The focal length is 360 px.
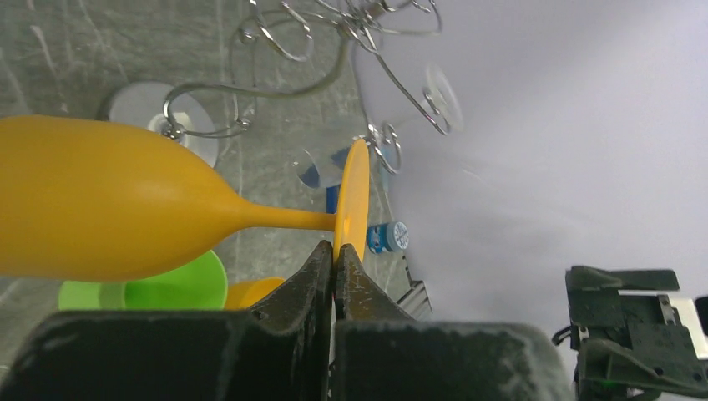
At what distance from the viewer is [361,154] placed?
6.57 inches

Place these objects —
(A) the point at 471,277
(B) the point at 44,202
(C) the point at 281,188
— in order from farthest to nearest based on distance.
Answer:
(A) the point at 471,277 > (C) the point at 281,188 > (B) the point at 44,202

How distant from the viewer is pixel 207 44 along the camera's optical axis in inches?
21.42

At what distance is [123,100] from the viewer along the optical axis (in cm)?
41.3

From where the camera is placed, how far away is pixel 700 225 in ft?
1.995

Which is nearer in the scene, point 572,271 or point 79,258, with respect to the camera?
point 79,258

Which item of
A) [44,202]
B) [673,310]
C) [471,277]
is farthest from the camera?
[471,277]

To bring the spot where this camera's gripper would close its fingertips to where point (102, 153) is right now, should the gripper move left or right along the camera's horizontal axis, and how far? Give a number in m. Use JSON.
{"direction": "left", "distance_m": 0.084}

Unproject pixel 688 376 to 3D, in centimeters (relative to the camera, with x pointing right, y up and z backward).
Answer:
(30.7, -15.9, -32.7)

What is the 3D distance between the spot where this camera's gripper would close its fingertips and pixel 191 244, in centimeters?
5.7

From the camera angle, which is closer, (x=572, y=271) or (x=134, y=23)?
(x=572, y=271)

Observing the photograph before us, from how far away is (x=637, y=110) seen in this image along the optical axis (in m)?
0.624

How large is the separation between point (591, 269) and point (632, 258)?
1.363 feet

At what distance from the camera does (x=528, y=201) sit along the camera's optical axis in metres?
0.754

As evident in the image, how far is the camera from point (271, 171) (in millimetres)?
601

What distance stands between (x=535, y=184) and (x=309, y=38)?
0.559 meters

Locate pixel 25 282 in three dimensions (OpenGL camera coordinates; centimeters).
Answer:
(-30.5, -7.5, -33.2)

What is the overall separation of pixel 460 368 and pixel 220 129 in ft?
1.832

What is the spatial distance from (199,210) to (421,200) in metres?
0.788

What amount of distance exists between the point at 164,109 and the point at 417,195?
62.2cm

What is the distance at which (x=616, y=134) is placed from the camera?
0.646 m

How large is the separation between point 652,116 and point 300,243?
0.645m

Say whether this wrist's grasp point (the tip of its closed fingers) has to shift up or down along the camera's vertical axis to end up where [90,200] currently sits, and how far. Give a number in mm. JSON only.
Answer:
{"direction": "up", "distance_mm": 18}

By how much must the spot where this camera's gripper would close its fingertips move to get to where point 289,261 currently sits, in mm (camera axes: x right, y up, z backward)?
(-99, -79, -446)

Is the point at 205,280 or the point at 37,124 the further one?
the point at 205,280

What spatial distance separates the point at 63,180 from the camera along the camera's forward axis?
0.121 metres

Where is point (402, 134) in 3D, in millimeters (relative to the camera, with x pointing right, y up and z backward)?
(122, 168, -883)
